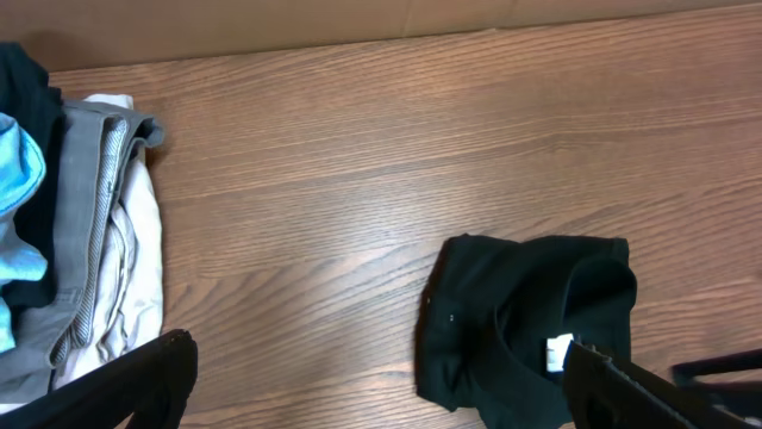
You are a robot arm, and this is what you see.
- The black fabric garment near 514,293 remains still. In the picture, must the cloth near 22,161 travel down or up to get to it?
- Down.
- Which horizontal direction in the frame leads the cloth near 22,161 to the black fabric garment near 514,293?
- Right.
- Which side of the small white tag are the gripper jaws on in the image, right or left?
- Left.
